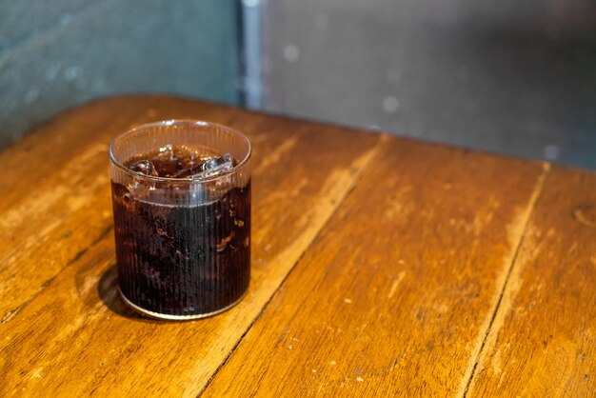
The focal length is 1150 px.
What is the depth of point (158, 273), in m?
0.65
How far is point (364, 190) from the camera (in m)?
0.82
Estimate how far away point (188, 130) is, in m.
0.70
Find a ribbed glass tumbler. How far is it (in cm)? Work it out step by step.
Pixel: (182, 217)
Opposite edges: (178, 120), (184, 318)
Apparent size = √((184 − 178)² + (318 − 120)²) = 198 px
Real size ≈ 11.2 cm
Depth = focal length × real size ÷ apparent size = 1150 × 11.2 ÷ 198 = 65.1 cm
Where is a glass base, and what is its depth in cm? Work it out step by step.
Pixel: (176, 316)
Opposite edges: (127, 305), (239, 302)
Apparent size = √((239 − 127)² + (305 − 302)²) = 112 px
Real size ≈ 6.5 cm
Depth = focal length × real size ÷ apparent size = 1150 × 6.5 ÷ 112 = 66.7 cm
